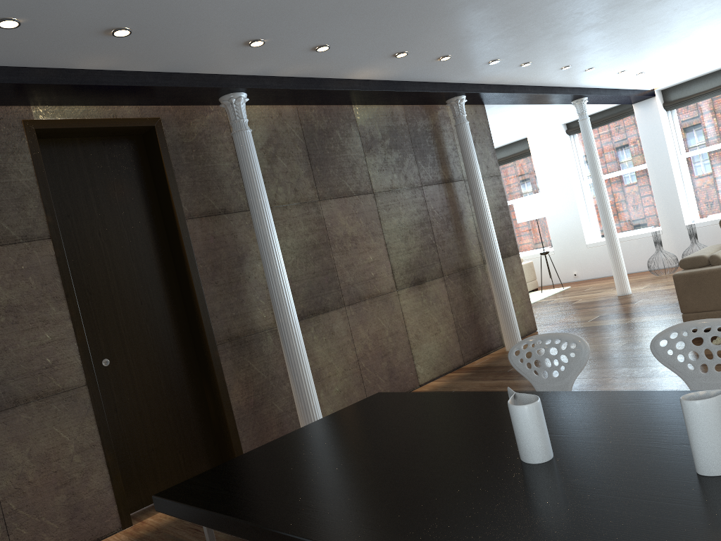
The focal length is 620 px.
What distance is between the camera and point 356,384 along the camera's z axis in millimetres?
5725

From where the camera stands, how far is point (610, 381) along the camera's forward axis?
4910 millimetres

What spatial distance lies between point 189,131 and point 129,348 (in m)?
1.75

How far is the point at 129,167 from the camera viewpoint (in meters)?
4.83

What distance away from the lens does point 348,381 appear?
567cm

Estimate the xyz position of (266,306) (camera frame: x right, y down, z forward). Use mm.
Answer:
(-783, 296, 5199)

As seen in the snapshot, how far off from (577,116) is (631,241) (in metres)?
2.50

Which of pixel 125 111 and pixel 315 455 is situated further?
pixel 125 111

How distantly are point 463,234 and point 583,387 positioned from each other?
2636mm

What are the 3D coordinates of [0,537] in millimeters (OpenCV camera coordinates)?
(-2140, 1583, 3710)

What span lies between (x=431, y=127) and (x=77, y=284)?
4.18m

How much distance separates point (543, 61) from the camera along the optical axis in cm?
670

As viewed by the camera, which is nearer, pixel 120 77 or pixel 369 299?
pixel 120 77

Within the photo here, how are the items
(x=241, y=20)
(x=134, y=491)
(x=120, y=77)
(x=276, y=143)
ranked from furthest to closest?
(x=276, y=143), (x=134, y=491), (x=120, y=77), (x=241, y=20)

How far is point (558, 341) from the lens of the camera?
6.91m

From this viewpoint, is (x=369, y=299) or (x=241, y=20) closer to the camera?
(x=241, y=20)

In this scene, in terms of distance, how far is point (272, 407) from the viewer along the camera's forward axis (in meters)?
5.10

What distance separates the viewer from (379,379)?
5928mm

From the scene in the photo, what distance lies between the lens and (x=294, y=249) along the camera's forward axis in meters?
5.48

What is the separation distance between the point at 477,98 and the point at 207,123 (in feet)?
11.5

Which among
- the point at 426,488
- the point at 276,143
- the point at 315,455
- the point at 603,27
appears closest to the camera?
the point at 426,488

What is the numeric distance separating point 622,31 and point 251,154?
157 inches

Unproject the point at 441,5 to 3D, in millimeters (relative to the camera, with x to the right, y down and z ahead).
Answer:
(574, -1868, 4411)
